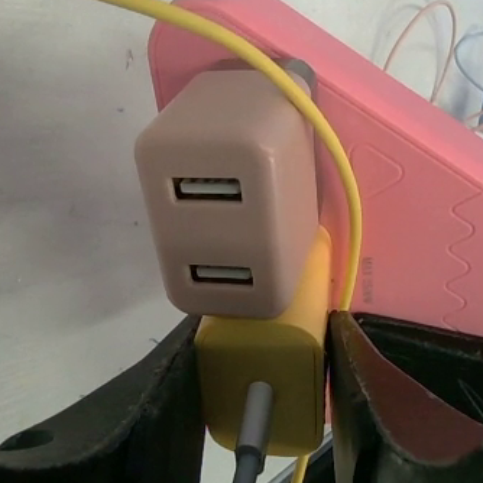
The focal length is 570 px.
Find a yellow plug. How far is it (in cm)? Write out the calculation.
Pixel: (279, 352)
Endpoints: (195, 337), (323, 343)
Apparent size = √((323 - 195)² + (343 - 337)²) = 128 px
Physical size ≈ 2.6 cm
Depth = focal length · physical size / apparent size = 570 · 2.6 / 128 = 11.6 cm
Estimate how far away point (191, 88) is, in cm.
10.9
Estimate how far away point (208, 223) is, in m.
0.098
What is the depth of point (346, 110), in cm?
12.9
